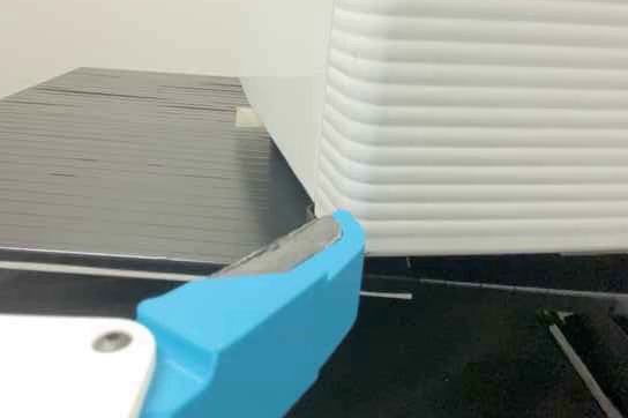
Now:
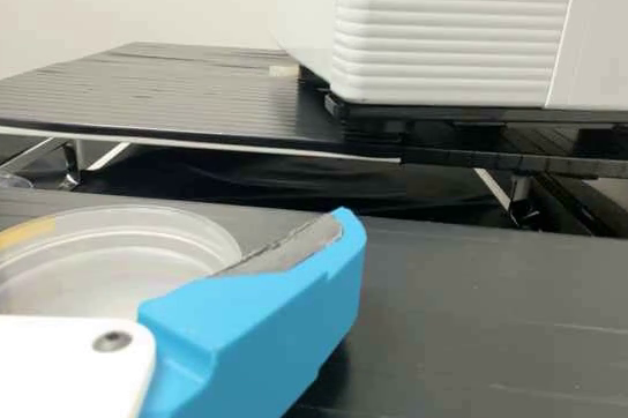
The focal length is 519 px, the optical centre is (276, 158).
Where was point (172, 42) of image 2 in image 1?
[124, 67]
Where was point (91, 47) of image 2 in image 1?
[30, 72]
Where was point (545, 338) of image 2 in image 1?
out of view
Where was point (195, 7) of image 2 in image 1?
[150, 28]
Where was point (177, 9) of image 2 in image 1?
[129, 31]
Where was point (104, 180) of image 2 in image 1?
hidden
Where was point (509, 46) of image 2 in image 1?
[586, 174]
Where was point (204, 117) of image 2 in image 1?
[144, 220]
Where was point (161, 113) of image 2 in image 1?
[84, 214]
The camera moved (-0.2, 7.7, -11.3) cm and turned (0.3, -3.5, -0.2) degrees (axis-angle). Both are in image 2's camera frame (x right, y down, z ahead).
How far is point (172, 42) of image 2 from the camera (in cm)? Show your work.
Match in image 1: (124, 67)
Lens distortion: small
Corrected for the turn = (124, 67) rotated by (-0.3, 3.5, 0.2) degrees = (158, 71)
Parallax in y = 71 - 42 = 29 px
Pixels from centre = 71 - 158 = -87 px
Depth = (focal length · move down - pixels from centre · move ahead) / parallax = (519 · 7.7 - (-87) · (-11.3)) / 29 = (3996.3 - 983.1) / 29 = 3013.2 / 29 = 103.9 cm
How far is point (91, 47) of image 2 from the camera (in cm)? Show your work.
Match in image 1: (30, 72)
Lens distortion: small
Corrected for the turn = (30, 72) rotated by (-0.3, 3.5, 0.2) degrees = (68, 76)
Parallax in y = 76 - 47 = 29 px
Pixels from centre = 76 - 158 = -82 px
Depth = (focal length · move down - pixels from centre · move ahead) / parallax = (519 · 7.7 - (-82) · (-11.3)) / 29 = (3996.3 - 926.6) / 29 = 3069.7 / 29 = 105.9 cm
